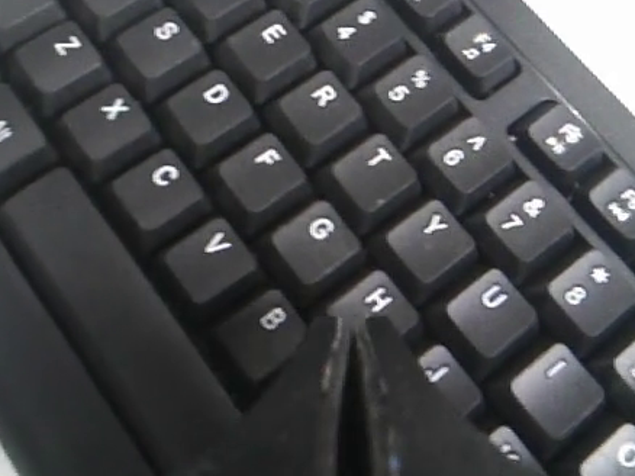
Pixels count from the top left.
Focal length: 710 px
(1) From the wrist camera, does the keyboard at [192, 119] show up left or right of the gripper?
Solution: Left.
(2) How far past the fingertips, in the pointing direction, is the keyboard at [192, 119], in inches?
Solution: About 1.8 inches.
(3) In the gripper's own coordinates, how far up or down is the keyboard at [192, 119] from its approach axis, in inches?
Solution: 1.5 inches up.
